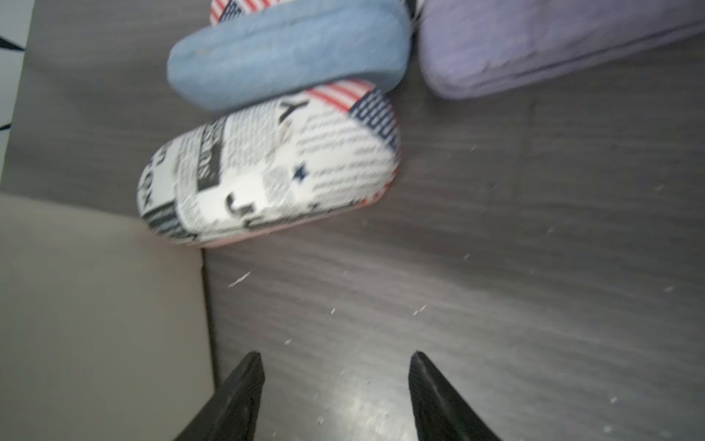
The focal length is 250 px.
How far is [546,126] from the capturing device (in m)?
0.140

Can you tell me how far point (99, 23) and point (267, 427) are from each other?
450 mm

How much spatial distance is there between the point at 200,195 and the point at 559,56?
18.5 cm

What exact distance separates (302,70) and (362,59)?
0.109 ft

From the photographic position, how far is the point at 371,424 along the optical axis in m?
0.159

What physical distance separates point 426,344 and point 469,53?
0.152 metres

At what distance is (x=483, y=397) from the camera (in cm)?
14.0

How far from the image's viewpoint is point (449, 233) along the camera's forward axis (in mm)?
152

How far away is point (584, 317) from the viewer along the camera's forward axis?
0.129 m

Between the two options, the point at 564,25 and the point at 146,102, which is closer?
the point at 564,25

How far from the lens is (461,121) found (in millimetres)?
155

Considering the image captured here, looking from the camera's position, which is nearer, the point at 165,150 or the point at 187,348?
the point at 165,150

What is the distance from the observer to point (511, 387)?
0.136 metres

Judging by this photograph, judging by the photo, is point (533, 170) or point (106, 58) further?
point (106, 58)

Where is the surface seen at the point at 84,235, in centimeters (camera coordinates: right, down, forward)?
(-14.2, 0.7, 13.7)

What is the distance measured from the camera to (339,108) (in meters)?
0.116

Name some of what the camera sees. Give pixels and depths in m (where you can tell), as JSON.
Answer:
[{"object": "cream tub", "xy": [96, 305]}, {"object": "blue case", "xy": [285, 50], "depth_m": 0.133}, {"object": "newspaper-print case", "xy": [267, 168], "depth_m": 0.119}, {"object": "lilac case", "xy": [535, 41], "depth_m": 0.113}]

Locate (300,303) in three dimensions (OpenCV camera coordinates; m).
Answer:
(-0.029, 0.055, 0.181)
